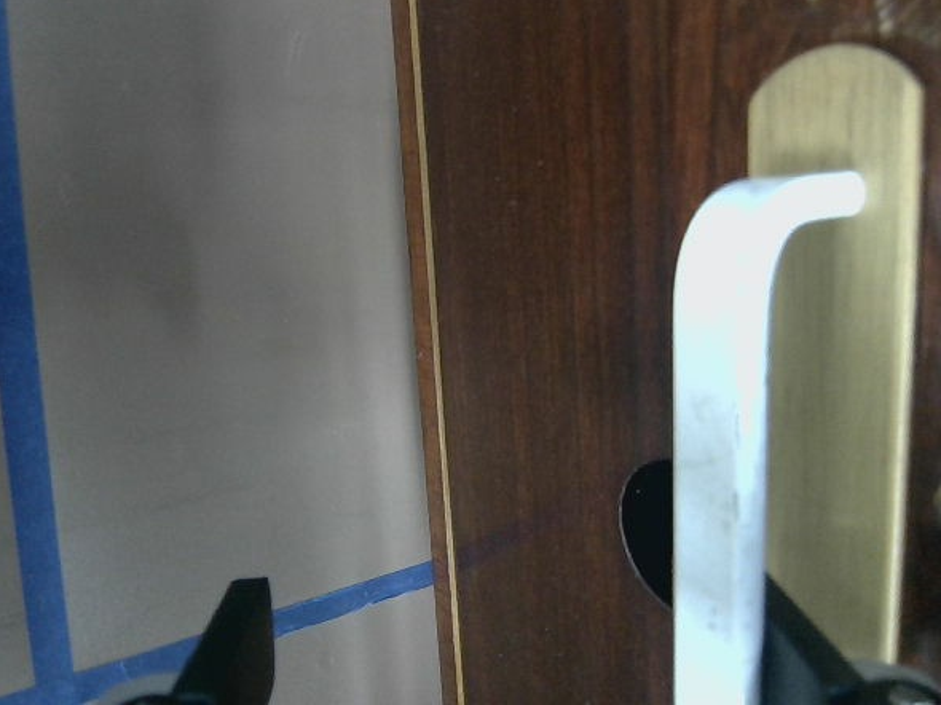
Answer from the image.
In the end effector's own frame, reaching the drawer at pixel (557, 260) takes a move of two centimetres to the right, seven centimetres up and five centimetres forward.
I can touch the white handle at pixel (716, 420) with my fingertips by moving three centimetres to the right, five centimetres up and four centimetres back.
